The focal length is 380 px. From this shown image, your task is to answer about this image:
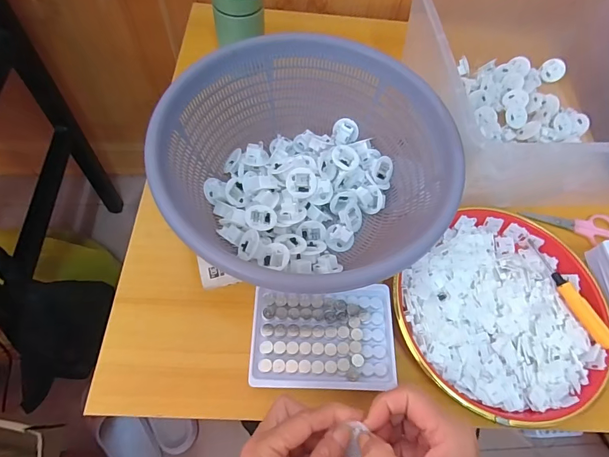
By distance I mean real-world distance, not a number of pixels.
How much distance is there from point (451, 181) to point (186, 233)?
0.787 feet

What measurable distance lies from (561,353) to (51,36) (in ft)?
2.911

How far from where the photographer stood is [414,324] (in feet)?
1.231

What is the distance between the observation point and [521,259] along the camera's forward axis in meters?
0.426

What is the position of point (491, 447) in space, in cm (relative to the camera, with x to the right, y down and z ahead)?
(38.3, 44.8, 78.5)

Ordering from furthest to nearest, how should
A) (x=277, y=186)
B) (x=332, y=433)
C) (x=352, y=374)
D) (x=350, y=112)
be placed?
(x=350, y=112), (x=277, y=186), (x=352, y=374), (x=332, y=433)

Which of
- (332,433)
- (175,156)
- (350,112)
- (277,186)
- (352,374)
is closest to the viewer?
(332,433)

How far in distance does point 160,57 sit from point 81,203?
50.2cm

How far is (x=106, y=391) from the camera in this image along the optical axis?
34.7 centimetres

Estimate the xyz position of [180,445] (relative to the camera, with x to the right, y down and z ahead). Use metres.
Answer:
(-0.238, 0.414, 0.732)

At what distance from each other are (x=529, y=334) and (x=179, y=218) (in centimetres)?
35.2

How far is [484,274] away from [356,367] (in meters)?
0.174

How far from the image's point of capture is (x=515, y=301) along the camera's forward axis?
15.42 inches

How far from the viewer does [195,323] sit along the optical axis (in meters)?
0.380

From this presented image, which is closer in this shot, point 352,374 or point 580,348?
point 352,374

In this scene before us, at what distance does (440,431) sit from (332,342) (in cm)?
12.4

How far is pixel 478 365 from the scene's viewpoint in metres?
0.375

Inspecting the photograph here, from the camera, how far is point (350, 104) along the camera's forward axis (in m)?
0.466

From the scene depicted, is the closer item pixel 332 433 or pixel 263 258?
pixel 332 433

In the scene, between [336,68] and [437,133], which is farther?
[336,68]

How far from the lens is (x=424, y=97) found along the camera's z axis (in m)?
0.398

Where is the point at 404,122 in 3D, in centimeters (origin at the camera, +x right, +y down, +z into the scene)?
(11.3, -11.9, 43.1)

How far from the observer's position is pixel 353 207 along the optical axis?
43.8 cm
